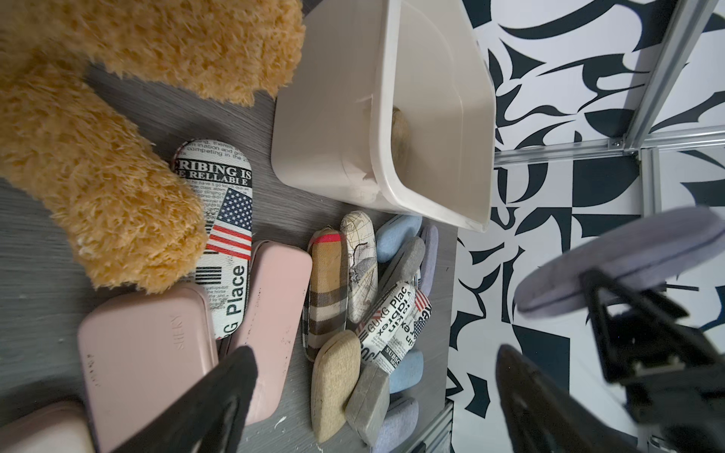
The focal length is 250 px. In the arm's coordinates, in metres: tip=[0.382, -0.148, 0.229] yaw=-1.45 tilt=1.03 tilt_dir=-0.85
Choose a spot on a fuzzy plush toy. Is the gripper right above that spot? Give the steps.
Fuzzy plush toy: at (222, 49)
Spot straight below the gripper: (196, 295)
Offset right in the image ≈ -0.023 m (measured in the arm's xy plane; from this camera angle, the point appears right of the landing spot)
Offset up in the image ≈ 0.131 m
Image right, in the arm's axes = (cos(yaw), sin(yaw)) = (cos(-1.45), sin(-1.45)) = (0.121, -0.993)
Image up, in the arm's axes = (-sin(yaw), cos(yaw)) = (0.993, 0.121)
Move = offset right · image right + offset up · image up = -0.023 · (0.121, -0.993) + 0.131 · (0.993, 0.121) = (0.127, 0.039) m
New position = tip + move = (0.382, -0.148) + (0.127, 0.039) = (0.509, -0.109) m
Distance to move = √(0.127² + 0.039²) = 0.133 m
Lined up (within 0.02 m)? 0.133 ≥ 0.02, so no
